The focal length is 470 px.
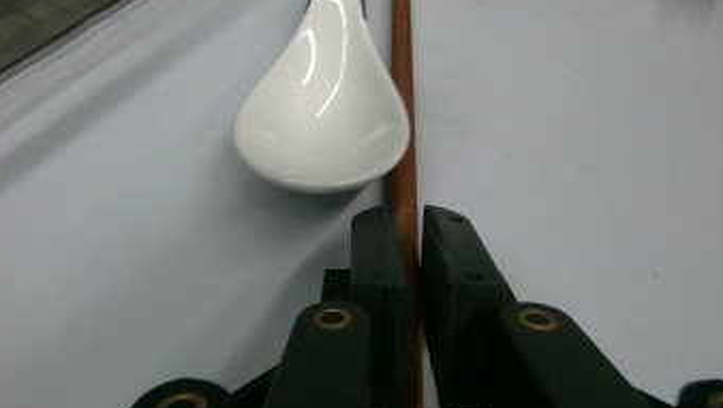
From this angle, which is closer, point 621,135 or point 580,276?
point 580,276

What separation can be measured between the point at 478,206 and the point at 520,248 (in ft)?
0.052

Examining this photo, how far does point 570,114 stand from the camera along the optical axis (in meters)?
0.143

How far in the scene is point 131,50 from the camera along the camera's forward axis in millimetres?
147

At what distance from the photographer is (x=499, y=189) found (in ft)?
0.423

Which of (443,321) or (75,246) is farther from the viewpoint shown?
(75,246)

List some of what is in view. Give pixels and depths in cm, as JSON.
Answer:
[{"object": "brown chopstick", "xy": [403, 97], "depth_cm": 13.7}, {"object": "white spoon", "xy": [326, 110], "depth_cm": 12.3}]

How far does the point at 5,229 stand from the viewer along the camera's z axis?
11.7cm

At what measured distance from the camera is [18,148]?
0.129 meters

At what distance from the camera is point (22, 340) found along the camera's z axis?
0.105m

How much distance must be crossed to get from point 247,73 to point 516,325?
0.373 ft

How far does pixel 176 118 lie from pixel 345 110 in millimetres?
51

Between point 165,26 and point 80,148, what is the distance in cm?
5.1

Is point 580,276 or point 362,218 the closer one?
point 362,218

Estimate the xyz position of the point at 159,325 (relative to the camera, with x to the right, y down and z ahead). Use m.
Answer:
(-0.047, 0.029, 0.108)

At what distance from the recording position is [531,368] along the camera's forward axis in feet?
0.188

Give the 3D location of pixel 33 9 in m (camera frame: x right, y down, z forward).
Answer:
(-0.093, -0.055, 0.133)

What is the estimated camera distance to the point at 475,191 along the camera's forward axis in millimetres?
128
